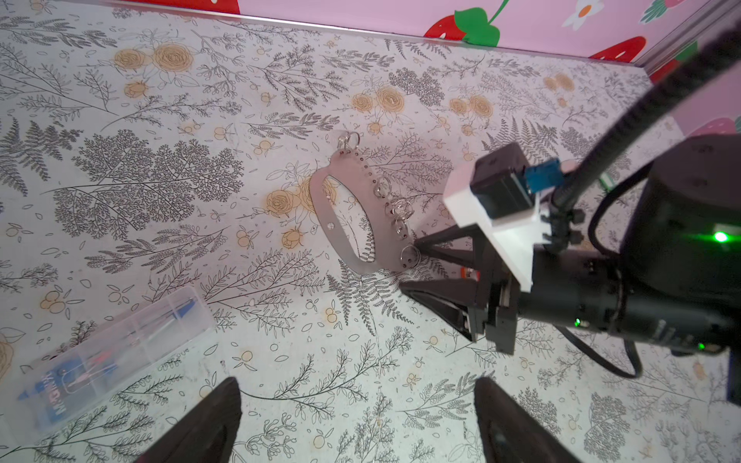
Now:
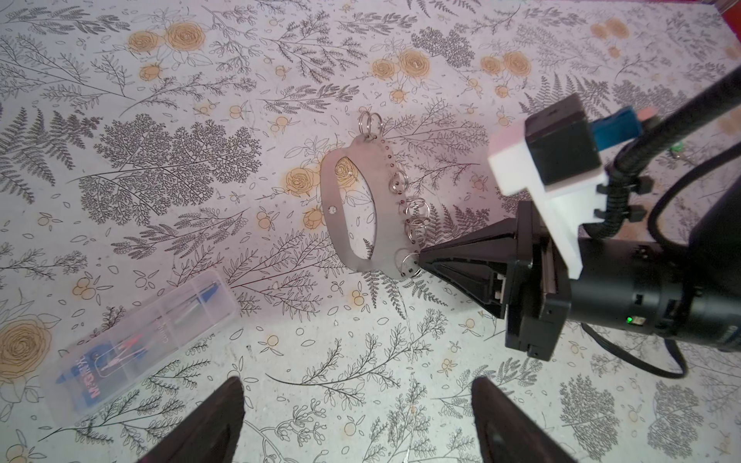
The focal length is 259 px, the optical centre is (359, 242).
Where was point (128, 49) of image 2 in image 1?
[114, 66]
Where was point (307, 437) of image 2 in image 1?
[276, 450]
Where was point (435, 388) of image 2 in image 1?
[400, 401]
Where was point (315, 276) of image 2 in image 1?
[291, 293]
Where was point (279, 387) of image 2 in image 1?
[251, 401]
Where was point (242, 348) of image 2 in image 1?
[216, 363]
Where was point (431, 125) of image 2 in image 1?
[404, 157]
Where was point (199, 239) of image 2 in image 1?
[177, 255]
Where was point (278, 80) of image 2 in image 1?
[262, 106]
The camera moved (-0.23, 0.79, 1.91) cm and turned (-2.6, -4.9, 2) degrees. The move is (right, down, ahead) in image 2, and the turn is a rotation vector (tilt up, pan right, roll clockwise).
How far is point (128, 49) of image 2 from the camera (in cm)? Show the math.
In image 1: (114, 66)
Lens distortion: small, but non-square pixels can throw off triangulation
Depth ≈ 27.0 cm
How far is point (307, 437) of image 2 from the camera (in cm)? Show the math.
In image 1: (276, 450)
Lens distortion: small, but non-square pixels can throw off triangulation
Depth ≈ 20.1 cm
